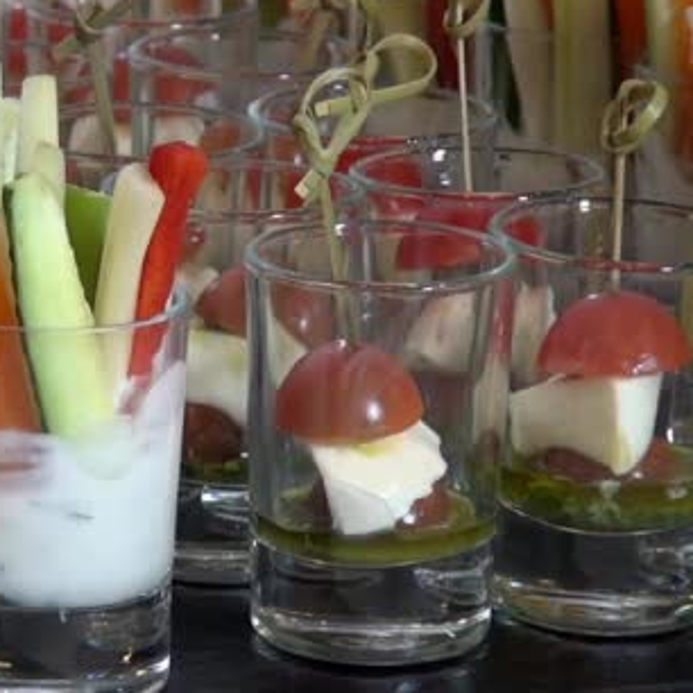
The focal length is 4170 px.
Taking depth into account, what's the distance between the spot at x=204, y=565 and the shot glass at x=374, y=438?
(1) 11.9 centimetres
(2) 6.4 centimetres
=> 2
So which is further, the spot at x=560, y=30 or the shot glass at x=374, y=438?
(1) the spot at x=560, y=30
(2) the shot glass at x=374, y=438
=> 1
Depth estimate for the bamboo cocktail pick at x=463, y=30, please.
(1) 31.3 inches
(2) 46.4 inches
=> 1
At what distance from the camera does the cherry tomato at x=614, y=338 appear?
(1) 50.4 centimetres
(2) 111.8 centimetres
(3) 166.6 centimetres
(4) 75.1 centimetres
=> 4
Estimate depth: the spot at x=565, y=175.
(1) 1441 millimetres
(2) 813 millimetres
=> 2
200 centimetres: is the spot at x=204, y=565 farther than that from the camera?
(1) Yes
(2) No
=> 2
